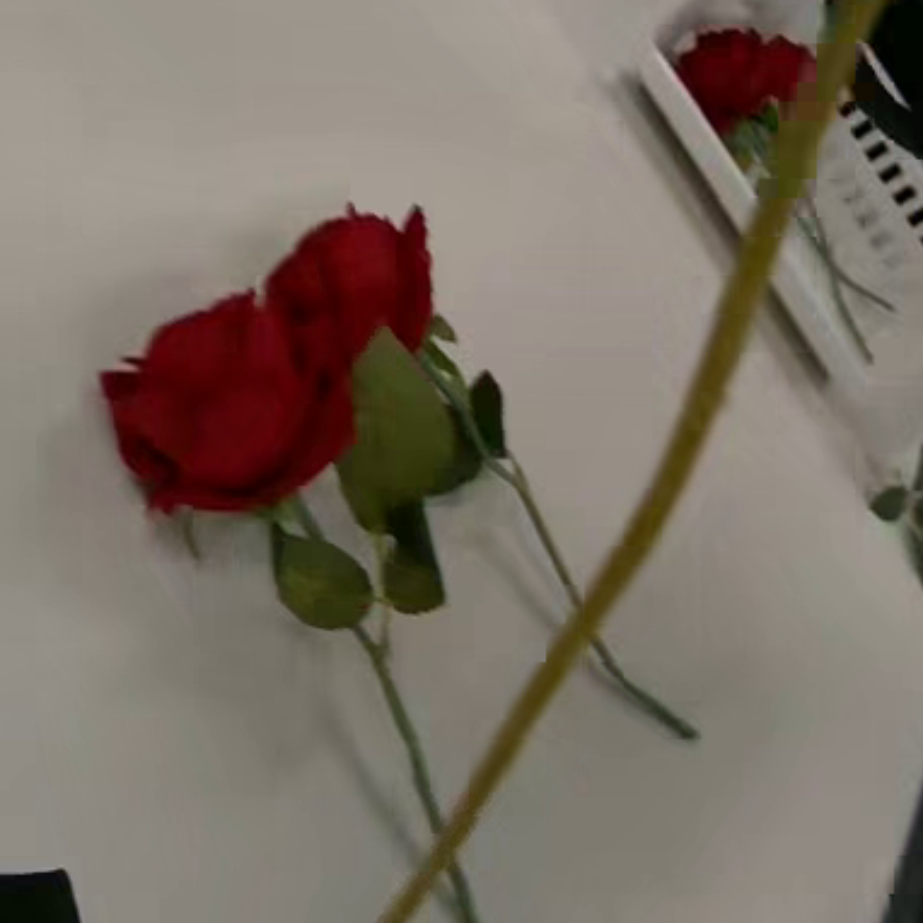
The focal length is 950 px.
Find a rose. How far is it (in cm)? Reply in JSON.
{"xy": [228, 407], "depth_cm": 31.4}
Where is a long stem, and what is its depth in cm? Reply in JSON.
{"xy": [651, 706], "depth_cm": 47.2}
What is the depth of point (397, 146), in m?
0.535
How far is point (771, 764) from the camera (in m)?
0.517
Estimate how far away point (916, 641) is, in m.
0.691
